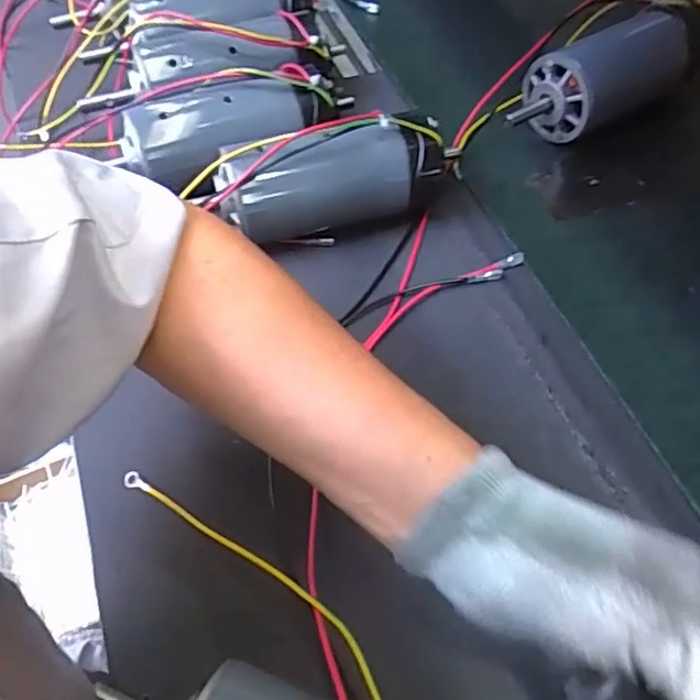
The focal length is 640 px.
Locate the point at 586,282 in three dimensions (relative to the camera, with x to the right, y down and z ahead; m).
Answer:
(0.186, -0.053, 0.505)

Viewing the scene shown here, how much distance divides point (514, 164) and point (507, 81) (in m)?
0.078

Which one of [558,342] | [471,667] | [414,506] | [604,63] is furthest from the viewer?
[604,63]

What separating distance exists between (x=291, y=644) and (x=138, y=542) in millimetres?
114

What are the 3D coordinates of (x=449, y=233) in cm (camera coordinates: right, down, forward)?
(8.0, -9.4, 51.8)

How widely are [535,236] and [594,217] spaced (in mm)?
62

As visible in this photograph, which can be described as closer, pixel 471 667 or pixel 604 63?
pixel 471 667

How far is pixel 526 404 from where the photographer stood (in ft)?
1.405

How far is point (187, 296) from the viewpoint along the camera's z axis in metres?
0.263

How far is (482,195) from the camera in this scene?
1.763 ft

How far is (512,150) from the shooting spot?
588 mm

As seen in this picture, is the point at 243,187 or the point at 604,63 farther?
the point at 604,63

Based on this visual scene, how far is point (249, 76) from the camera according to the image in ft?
1.637

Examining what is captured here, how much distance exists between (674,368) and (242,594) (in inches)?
13.06

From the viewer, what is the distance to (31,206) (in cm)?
22.8

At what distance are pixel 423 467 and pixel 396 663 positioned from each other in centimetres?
16.5

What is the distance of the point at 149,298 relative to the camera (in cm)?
25.5

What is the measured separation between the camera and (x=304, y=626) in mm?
336

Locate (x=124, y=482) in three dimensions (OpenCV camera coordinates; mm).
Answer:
(-141, 83, 401)

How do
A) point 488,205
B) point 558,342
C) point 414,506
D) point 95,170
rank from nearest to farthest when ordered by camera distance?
point 414,506, point 95,170, point 558,342, point 488,205

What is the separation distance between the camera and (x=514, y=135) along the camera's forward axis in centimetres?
59.8

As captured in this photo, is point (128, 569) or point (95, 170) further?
point (128, 569)

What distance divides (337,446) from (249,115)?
37.0 cm
